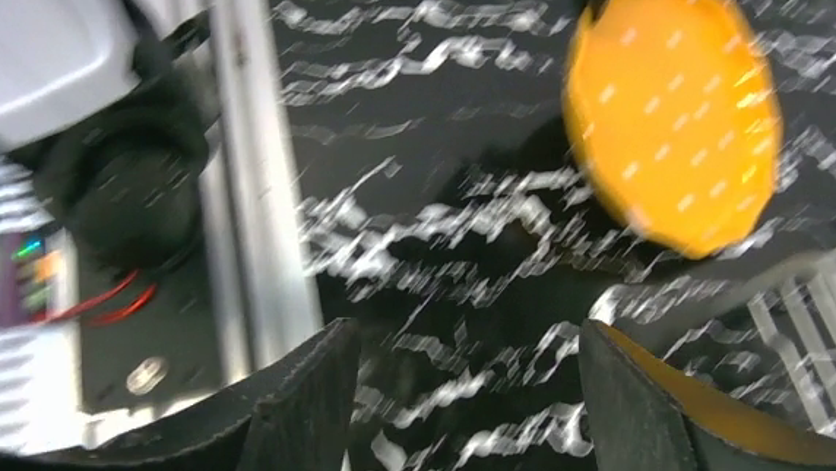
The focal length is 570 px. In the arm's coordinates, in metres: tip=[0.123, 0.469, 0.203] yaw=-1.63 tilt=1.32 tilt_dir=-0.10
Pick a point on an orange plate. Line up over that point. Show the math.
Orange plate: pixel (674, 122)
Spot straight below the gripper: (410, 438)
Gap right in the image ≈ 0.172 m
Gap up in the image ≈ 0.213 m
Image right, in the arm's axes = (cos(yaw), sin(yaw)) = (cos(-1.63), sin(-1.63)) = (-0.059, -0.998)
Image up, in the arm's axes = (-sin(yaw), cos(yaw)) = (0.998, -0.059)
Move = gap right × image right + gap up × image up = 0.172 × (-0.059, -0.998) + 0.213 × (0.998, -0.059) = (0.202, -0.184) m
Goal = tip + move = (0.123, 0.469) + (0.202, -0.184) = (0.325, 0.285) m
Distance to move = √(0.202² + (-0.184)²) = 0.273 m
Already lined up (within 0.02 m)? 0.273 ≥ 0.02, so no
